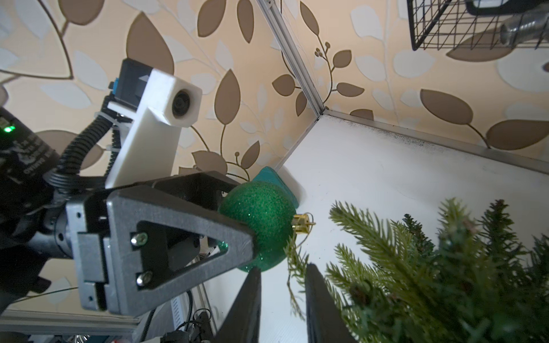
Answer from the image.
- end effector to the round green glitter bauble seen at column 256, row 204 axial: 0.03 meters
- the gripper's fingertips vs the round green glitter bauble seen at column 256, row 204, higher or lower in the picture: lower
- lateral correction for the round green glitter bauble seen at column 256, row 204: left
